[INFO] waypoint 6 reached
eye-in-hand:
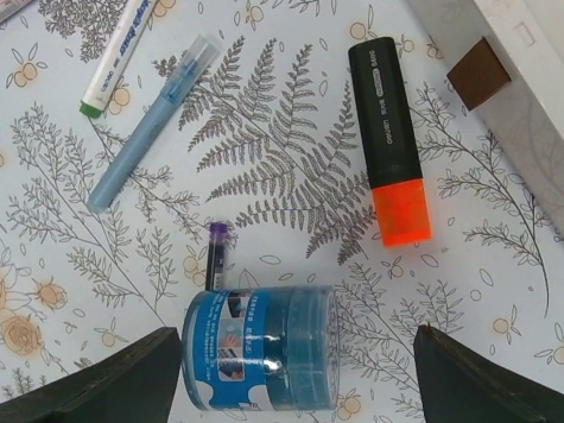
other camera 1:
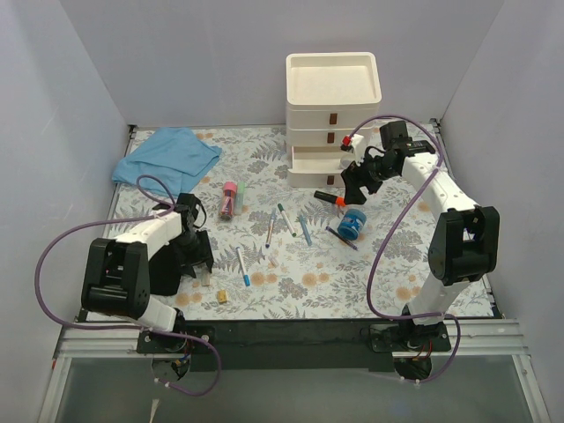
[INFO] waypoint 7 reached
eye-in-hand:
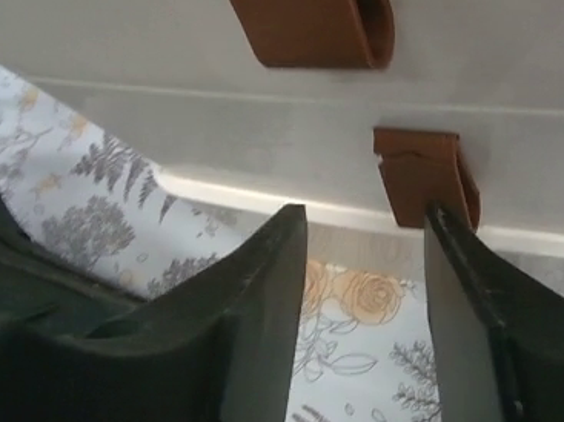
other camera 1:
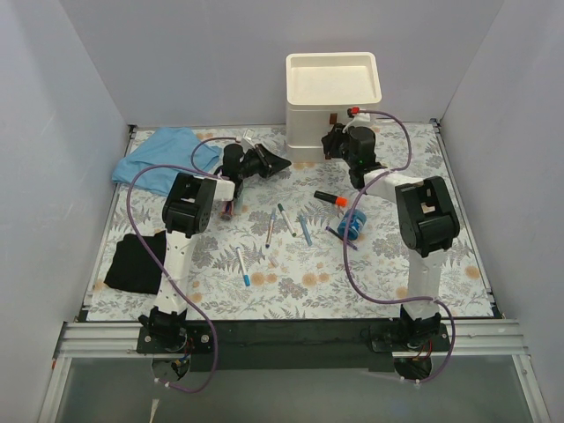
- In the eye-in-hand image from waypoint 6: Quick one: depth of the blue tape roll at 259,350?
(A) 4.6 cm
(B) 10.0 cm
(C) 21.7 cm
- (C) 21.7 cm
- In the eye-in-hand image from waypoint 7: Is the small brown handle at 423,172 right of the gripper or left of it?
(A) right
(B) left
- (A) right
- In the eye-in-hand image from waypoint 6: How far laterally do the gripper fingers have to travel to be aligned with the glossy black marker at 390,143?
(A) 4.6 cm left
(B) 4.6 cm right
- (B) 4.6 cm right
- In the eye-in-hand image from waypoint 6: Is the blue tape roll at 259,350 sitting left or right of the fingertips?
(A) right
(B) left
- (B) left
